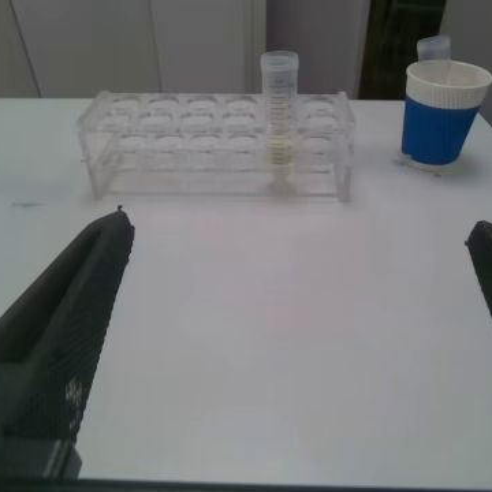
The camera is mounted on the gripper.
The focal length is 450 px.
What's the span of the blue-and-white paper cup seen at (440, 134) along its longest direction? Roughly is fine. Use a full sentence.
The overall length of the blue-and-white paper cup seen at (440, 134) works out to 11cm.

